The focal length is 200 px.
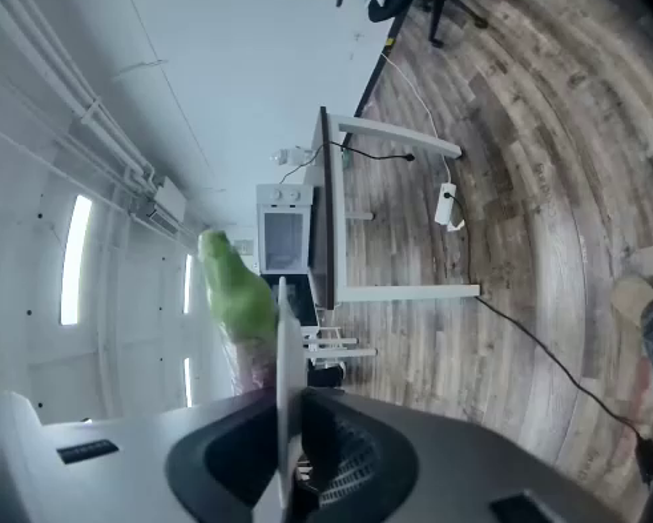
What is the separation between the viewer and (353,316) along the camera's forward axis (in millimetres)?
2521

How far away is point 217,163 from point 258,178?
746mm

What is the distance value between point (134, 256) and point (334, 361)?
3.689 m

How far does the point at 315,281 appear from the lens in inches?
33.64

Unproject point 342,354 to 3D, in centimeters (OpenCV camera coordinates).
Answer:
(16.4, 85.8, 175.1)

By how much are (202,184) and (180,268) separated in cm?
195.6

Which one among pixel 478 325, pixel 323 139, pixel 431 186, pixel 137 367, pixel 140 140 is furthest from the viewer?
pixel 137 367

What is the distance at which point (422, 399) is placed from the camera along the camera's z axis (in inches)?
43.87

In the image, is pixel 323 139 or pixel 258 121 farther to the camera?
pixel 258 121

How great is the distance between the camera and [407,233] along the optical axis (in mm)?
1474

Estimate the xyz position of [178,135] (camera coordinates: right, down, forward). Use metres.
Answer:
(-1.861, -1.742, 2.037)

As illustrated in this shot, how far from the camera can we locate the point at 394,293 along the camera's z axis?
2.385ft

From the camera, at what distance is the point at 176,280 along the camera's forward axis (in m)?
3.716

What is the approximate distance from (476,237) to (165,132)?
3.347 m

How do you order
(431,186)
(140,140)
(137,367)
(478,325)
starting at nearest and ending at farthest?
1. (478,325)
2. (431,186)
3. (140,140)
4. (137,367)

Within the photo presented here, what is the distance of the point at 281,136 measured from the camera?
240.3cm

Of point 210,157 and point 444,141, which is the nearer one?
point 444,141

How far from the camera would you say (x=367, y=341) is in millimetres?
2059

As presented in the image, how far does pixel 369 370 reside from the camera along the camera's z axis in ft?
6.422

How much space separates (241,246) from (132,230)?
8.801 feet

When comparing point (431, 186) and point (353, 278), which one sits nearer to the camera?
point (431, 186)

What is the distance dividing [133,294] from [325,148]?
3695 millimetres

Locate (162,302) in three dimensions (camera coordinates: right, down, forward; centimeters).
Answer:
(-330.3, 77.4, 322.4)
